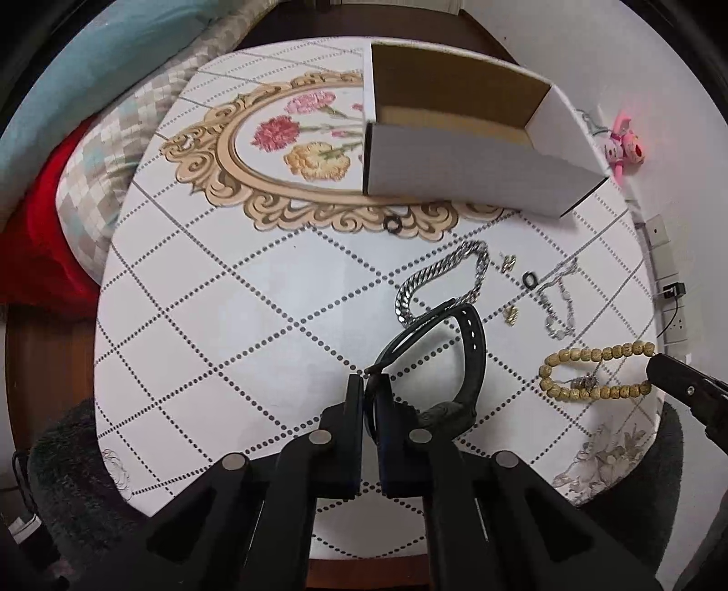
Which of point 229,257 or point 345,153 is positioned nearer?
point 229,257

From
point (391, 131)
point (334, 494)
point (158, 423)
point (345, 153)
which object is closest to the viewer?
point (334, 494)

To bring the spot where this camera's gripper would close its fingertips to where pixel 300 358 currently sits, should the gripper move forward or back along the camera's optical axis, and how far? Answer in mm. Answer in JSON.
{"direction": "forward", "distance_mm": 37}

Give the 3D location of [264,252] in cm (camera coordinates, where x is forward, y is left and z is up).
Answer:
(18.0, 7.0, 3.8)

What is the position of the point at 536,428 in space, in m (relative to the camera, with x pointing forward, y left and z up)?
(0.163, -0.124, -0.088)

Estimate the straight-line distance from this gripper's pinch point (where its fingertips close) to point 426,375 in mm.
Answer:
54

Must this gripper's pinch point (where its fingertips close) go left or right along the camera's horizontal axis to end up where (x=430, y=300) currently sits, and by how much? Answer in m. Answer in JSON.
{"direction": "right", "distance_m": 0.042}

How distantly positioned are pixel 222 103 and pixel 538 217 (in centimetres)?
33.9

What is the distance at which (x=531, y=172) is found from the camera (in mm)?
149

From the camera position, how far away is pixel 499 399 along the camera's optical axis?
0.167 metres

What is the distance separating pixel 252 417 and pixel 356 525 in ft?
0.333

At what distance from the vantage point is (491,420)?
0.538 feet

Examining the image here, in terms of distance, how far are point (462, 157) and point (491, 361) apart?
133mm

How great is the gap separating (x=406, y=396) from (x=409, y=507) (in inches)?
3.13

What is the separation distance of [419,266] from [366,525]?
181 millimetres

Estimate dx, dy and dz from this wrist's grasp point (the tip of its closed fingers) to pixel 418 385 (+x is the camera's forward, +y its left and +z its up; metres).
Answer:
(0.036, -0.033, -0.013)

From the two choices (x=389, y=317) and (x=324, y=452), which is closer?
(x=324, y=452)

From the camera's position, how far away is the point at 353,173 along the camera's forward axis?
0.196m

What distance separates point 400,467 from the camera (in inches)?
2.78

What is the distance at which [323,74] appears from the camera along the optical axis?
0.739 feet

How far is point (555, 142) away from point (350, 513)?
0.340m

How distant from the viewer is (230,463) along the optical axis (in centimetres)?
6.4

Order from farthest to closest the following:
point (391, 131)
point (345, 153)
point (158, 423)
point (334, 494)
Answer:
point (345, 153)
point (158, 423)
point (391, 131)
point (334, 494)

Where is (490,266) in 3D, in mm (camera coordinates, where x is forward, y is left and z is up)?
(185, -90, 31)

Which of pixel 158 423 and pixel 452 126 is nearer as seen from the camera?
pixel 158 423

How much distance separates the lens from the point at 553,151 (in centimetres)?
18.2

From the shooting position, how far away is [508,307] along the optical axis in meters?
0.180
